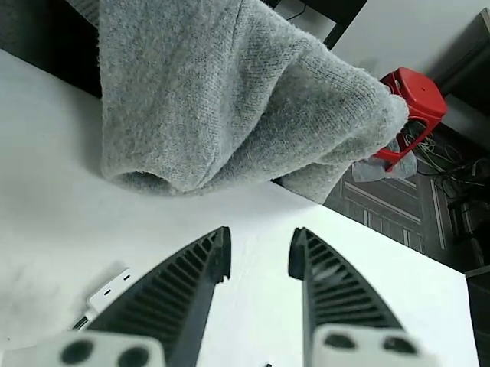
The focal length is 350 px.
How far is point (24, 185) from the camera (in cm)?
38.2
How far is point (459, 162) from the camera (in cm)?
199.2
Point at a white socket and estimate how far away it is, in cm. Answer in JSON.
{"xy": [108, 293], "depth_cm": 35.5}
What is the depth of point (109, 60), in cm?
28.1
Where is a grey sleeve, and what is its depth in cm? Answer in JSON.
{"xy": [230, 100], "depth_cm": 26.7}
